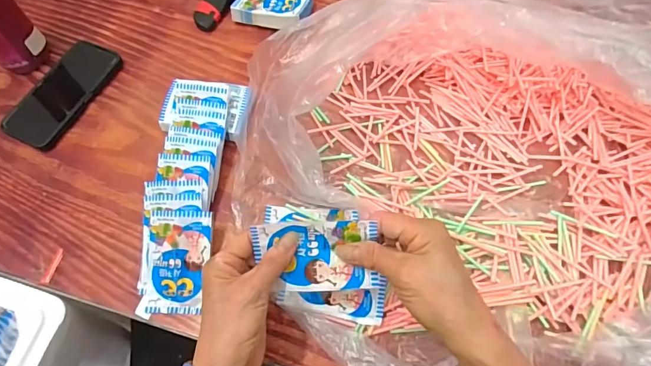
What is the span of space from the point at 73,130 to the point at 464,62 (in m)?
0.508

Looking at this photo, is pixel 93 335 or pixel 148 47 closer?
pixel 93 335

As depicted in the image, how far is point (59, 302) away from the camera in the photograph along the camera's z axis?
424 millimetres

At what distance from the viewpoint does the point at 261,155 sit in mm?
495

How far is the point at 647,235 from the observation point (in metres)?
0.469

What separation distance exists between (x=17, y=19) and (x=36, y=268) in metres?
0.328

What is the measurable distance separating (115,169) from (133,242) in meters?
0.103

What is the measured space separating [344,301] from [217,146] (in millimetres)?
217

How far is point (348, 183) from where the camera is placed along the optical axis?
49.2 cm

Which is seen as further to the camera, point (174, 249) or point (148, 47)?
point (148, 47)

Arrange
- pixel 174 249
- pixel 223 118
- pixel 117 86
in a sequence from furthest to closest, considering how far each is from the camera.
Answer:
pixel 117 86 > pixel 223 118 > pixel 174 249

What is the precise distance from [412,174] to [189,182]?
0.253 m

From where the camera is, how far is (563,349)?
41.4 cm

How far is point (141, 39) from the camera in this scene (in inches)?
23.20

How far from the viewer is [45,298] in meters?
0.421

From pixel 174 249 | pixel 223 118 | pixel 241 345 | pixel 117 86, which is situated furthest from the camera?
pixel 117 86

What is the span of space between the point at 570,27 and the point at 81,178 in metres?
0.549

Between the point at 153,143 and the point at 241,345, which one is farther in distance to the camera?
the point at 153,143

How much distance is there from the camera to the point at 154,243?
43.4 cm

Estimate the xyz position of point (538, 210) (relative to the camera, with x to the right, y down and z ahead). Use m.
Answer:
(0.231, 0.029, 0.486)

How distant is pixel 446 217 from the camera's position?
0.477 metres

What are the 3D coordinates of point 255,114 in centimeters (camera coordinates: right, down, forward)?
(-8.4, -8.1, 49.0)

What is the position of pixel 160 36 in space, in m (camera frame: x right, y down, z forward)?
(-0.244, -0.217, 0.594)
